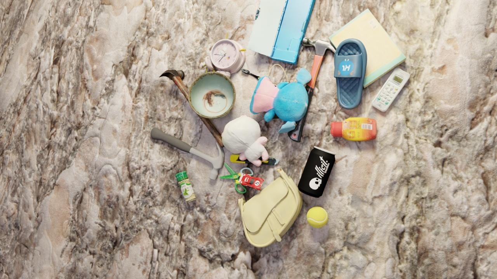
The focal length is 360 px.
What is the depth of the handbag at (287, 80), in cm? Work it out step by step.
Opposite edges: (269, 67), (277, 118)
Physical span parallel to the image plane: about 17.0 cm
Span in pixels = sqrt((277 - 269)^2 + (118 - 67)^2) = 52 px
Distance from the camera = focal length * physical span / span in pixels = 360 * 17.0 / 52 = 117.7 cm
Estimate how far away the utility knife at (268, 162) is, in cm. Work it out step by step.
Opposite edges: (229, 158), (278, 162)
Physical span parallel to the image plane: about 16.6 cm
Span in pixels = sqrt((278 - 229)^2 + (162 - 158)^2) = 49 px
Distance from the camera = focal length * physical span / span in pixels = 360 * 16.6 / 49 = 122.0 cm
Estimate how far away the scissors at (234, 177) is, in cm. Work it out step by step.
Opposite edges: (224, 162), (245, 193)
Physical span parallel to the image plane: about 12.7 cm
Span in pixels = sqrt((245 - 224)^2 + (193 - 162)^2) = 37 px
Distance from the camera = focal length * physical span / span in pixels = 360 * 12.7 / 37 = 123.6 cm
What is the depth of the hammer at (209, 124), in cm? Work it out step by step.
Opposite edges: (161, 74), (223, 146)
Physical span parallel to the image plane: about 33.1 cm
Span in pixels = sqrt((223 - 161)^2 + (146 - 74)^2) = 95 px
Distance from the camera = focal length * physical span / span in pixels = 360 * 33.1 / 95 = 125.4 cm
